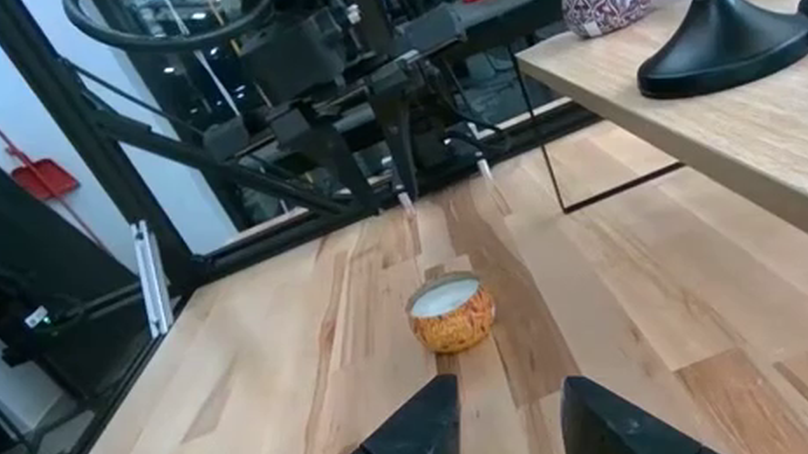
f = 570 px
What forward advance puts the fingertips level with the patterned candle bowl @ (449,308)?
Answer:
about 26.7 cm
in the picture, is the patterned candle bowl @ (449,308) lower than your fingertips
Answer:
no
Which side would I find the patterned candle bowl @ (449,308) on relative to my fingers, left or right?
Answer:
left
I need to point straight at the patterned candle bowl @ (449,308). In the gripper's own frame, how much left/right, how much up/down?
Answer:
left: 2.4 cm and down: 8.6 cm
